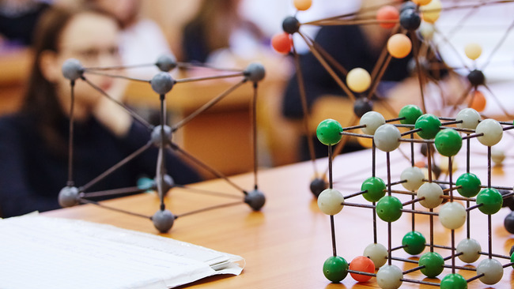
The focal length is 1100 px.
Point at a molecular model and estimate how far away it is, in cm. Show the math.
Position in the image: (159, 136)
Opposite edges: (69, 161), (254, 109)
Apparent size = sqrt((254 - 69)**2 + (161 - 109)**2) = 192 px
Real size ~ 24.0 cm
Distance = focal length * real size / apparent size = 1100 * 24.0 / 192 = 137.5 cm
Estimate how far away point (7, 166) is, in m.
1.811
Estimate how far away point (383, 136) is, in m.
1.071
